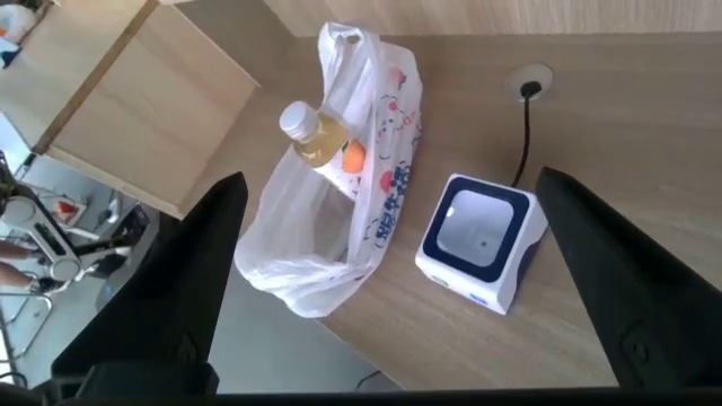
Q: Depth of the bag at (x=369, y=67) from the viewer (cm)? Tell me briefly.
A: The estimated depth of the bag at (x=369, y=67) from the camera is 47.1cm.
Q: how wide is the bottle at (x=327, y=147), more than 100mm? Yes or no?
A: No.
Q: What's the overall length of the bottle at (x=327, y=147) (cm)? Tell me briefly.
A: From one end to the other, the bottle at (x=327, y=147) is roughly 11.1cm.
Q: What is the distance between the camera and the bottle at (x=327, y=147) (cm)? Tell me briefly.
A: The bottle at (x=327, y=147) lies at roughly 40.8cm from the camera.
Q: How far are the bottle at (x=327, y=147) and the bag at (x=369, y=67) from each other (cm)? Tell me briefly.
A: Between the bottle at (x=327, y=147) and the bag at (x=369, y=67), the distance is 13.7cm.
